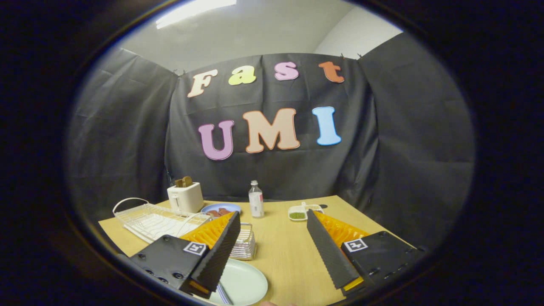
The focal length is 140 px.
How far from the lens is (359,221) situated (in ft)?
1.33

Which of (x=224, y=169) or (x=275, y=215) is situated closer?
(x=275, y=215)

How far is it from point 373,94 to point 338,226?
116.2 centimetres

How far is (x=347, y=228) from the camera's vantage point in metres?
0.09

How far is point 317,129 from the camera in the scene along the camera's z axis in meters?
0.88

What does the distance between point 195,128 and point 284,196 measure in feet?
2.99

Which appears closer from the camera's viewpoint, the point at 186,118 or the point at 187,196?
the point at 187,196

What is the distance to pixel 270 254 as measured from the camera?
29.9 cm

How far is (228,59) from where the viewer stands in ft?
3.00

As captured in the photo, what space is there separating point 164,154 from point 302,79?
1326 millimetres

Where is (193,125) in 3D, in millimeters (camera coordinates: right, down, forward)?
(-670, -309, 955)

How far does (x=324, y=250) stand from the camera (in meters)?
0.08

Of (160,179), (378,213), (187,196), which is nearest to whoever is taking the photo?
(187,196)

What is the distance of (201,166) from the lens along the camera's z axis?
96.8 cm

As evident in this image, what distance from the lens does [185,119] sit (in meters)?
0.93

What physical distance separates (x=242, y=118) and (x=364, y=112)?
34.95 inches

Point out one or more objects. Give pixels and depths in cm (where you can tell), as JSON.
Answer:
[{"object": "white wire dish rack", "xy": [153, 218]}, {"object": "small wire basket", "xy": [245, 242]}, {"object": "wooden table", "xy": [289, 254], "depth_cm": 29.3}, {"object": "pale plate", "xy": [245, 282]}]

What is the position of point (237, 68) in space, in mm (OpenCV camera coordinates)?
(-337, -894, 923)
